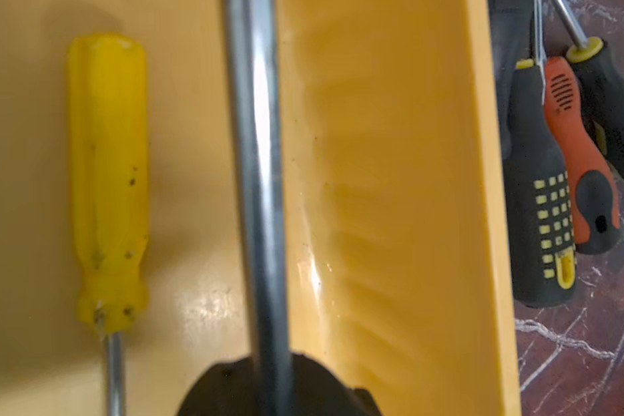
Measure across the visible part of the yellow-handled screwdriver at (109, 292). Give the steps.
Real size ≈ 1.6 cm
Opposite edges: (80, 293), (146, 292)
Size in the image = √((146 - 80)² + (293 - 292)²) = 66 px
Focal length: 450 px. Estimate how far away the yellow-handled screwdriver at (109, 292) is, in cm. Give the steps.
Distance = focal length · real size / size in the image = 450 · 1.6 / 66 = 10.9 cm
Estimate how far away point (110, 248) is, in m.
0.11
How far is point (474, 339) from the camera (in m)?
0.11
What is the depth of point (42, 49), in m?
0.11
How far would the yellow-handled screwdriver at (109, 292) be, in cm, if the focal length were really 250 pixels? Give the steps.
Distance = focal length · real size / size in the image = 250 · 1.6 / 66 = 6.1 cm
